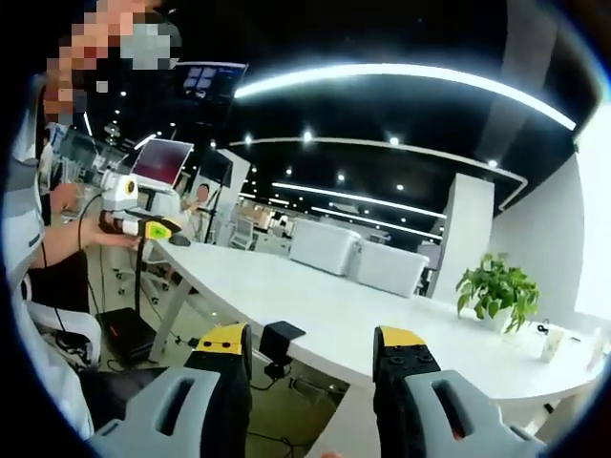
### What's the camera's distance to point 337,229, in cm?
118.0

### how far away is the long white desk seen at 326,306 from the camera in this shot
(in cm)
50.3

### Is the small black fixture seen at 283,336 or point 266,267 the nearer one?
small black fixture seen at 283,336

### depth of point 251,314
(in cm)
31.8

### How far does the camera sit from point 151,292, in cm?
122.6

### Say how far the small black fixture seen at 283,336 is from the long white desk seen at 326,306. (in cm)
25.3

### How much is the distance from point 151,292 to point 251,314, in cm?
161.7

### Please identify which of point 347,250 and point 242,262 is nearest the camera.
point 242,262

